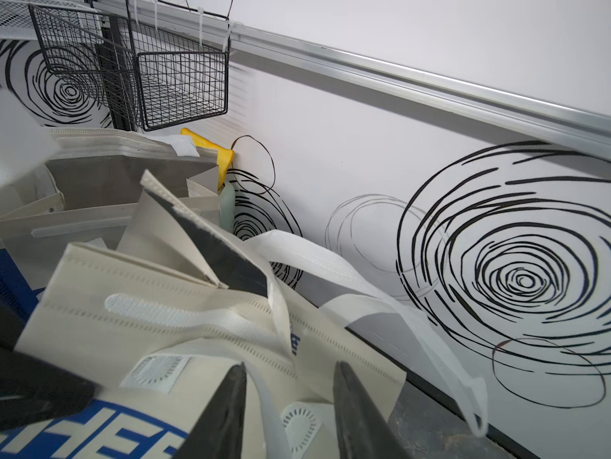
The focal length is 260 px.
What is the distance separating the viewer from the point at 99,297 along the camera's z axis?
9.9cm

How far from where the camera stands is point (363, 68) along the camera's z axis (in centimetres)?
31.5

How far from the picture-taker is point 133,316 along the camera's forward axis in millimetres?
108

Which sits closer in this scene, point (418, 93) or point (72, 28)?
point (418, 93)

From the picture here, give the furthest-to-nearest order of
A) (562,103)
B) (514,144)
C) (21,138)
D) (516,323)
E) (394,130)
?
1. (516,323)
2. (394,130)
3. (514,144)
4. (562,103)
5. (21,138)

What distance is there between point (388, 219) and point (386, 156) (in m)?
0.096

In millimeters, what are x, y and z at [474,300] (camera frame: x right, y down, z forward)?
(258, 101, 408)

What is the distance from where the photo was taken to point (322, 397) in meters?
0.143

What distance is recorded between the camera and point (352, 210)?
1.486 feet

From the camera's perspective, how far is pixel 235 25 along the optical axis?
0.367m

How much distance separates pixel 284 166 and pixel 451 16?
301 mm

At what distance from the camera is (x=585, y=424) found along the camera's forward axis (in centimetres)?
39.5

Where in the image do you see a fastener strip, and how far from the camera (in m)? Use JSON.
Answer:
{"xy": [168, 314], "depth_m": 0.114}

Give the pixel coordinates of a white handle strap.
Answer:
(264, 400)

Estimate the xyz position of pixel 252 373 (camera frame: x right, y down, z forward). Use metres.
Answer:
(-0.027, 0.068, 0.129)

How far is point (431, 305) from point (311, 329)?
379 millimetres

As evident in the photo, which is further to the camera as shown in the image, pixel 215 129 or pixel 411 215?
pixel 215 129

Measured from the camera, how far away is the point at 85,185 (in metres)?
0.307

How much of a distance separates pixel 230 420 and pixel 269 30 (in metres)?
0.460
